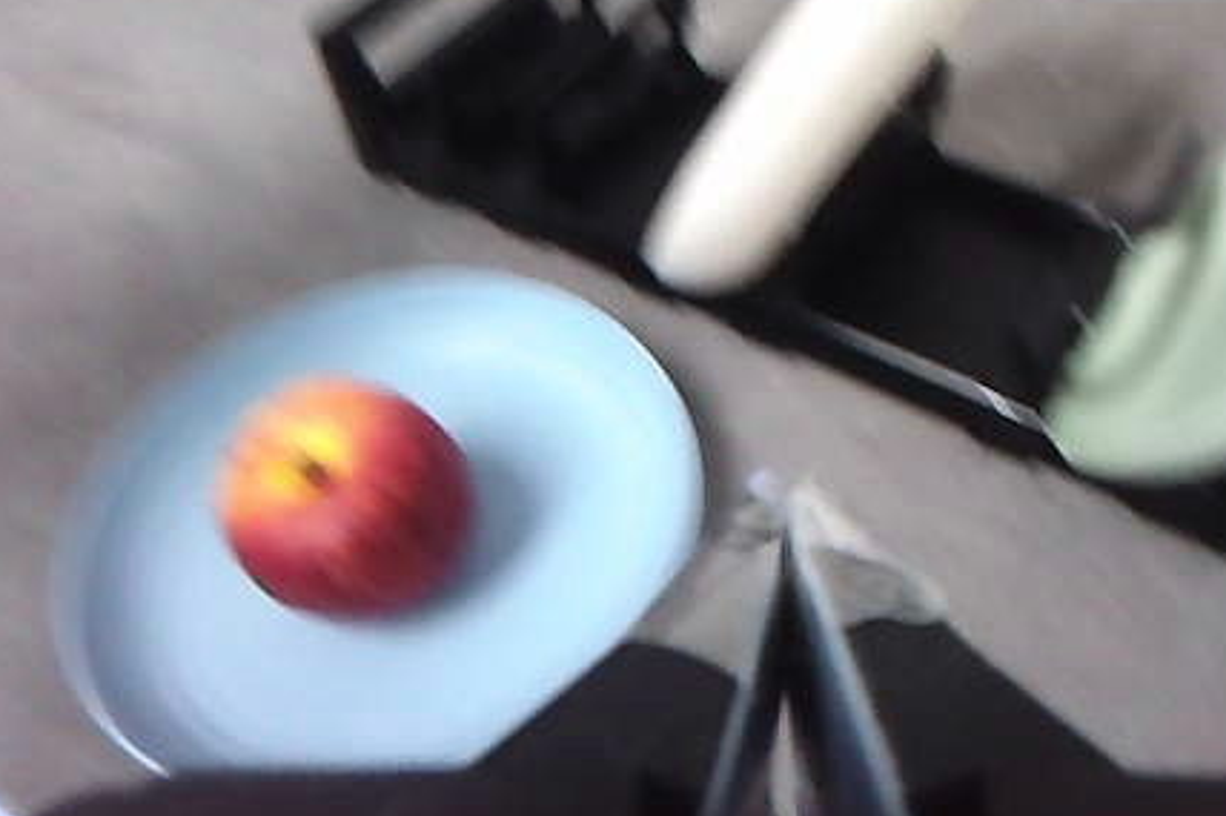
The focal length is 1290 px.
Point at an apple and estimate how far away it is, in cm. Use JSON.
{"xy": [348, 513], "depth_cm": 37.5}
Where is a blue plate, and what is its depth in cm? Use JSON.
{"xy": [187, 662], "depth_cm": 40.6}
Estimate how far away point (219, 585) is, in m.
0.427
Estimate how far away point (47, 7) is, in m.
0.657
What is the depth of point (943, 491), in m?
0.448
